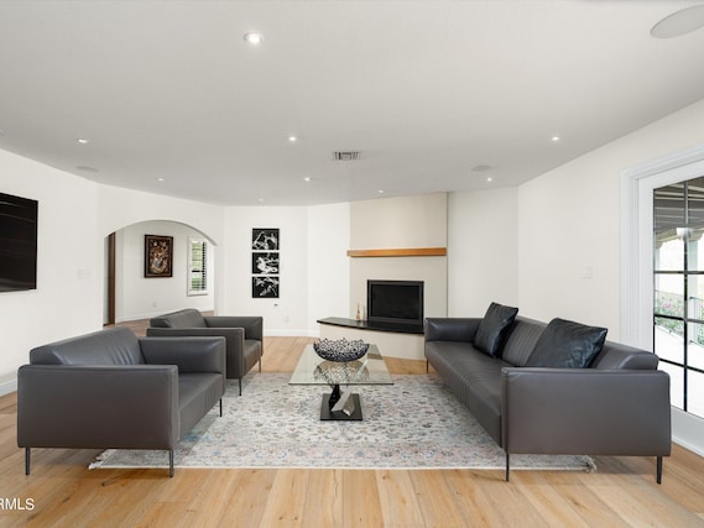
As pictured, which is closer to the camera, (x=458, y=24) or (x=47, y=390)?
(x=458, y=24)

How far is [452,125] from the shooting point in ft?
9.80

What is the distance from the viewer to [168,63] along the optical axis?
6.67 feet

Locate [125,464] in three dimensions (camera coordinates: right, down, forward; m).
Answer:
(-1.43, 1.26, 2.38)

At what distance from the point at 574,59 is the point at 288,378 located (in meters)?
3.81

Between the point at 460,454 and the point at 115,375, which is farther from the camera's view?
the point at 460,454

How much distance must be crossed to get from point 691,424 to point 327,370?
267 centimetres

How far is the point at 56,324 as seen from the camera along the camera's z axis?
4.26m

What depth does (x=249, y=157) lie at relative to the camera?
381 cm

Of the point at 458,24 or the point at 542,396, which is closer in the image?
the point at 458,24

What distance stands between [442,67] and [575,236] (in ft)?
8.92

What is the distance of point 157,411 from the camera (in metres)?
2.17

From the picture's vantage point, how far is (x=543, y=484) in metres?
2.26

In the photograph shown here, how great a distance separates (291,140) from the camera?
3287 millimetres

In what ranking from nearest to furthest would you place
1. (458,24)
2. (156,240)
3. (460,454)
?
(458,24), (460,454), (156,240)

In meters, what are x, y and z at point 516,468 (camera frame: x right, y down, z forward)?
(1.03, 1.28, 2.43)

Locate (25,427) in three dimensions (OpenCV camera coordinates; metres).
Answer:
(-1.90, 0.95, 2.18)

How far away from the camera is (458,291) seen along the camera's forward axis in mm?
5758

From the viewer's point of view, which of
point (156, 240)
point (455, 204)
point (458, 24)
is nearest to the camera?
point (458, 24)

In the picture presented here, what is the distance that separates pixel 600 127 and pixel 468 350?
7.40 ft

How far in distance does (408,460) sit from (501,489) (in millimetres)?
564

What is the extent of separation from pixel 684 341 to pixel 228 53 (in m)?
3.60

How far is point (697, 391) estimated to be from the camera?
276cm
